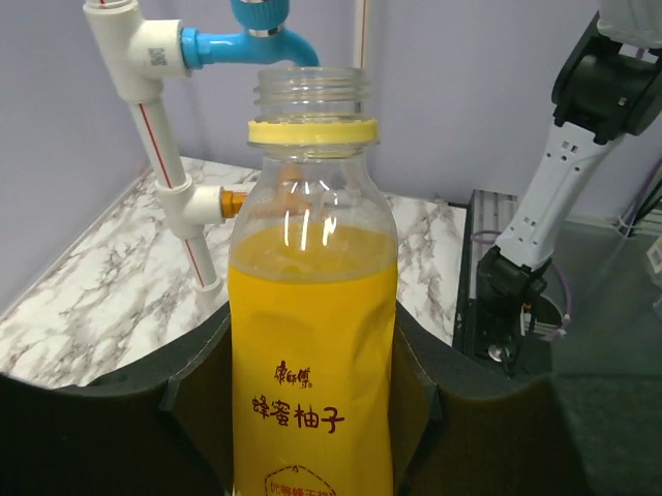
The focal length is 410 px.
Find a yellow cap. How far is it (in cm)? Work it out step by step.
Location: (357, 131)
Edge pixels: (249, 133), (377, 131)
Span in the image = sqrt((377 - 249)**2 + (133 - 131)**2) = 128 px
Physical span ~ 2.9 cm
Depth = focal length * physical span / span in the image = 410 * 2.9 / 128 = 9.3 cm
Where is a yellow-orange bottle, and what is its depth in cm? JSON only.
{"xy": [313, 274], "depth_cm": 8.8}
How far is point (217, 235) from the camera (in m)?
0.79
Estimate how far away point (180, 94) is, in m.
0.90
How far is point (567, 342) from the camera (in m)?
0.63
